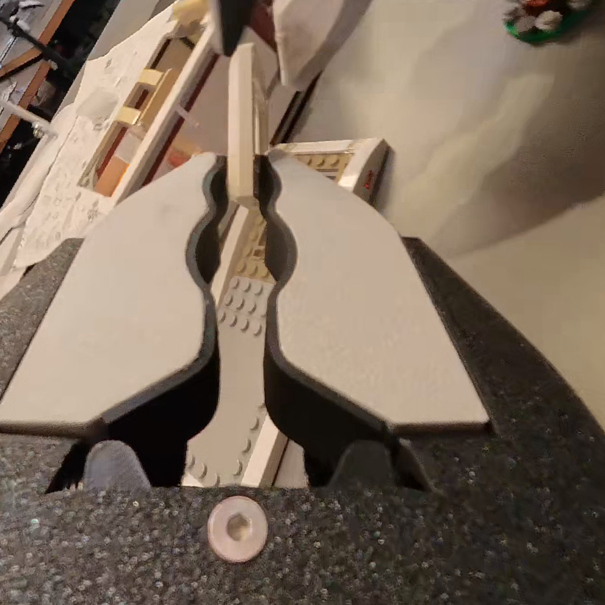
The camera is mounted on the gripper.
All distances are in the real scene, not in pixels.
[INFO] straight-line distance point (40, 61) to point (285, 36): 1759 mm
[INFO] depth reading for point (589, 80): 166 mm
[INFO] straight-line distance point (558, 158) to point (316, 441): 136 mm
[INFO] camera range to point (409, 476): 69 mm
